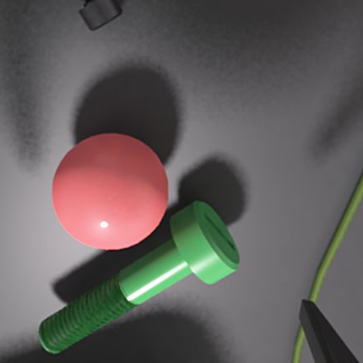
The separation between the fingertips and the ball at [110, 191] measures 4.1 cm.
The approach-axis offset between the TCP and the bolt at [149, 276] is 2.5 cm.
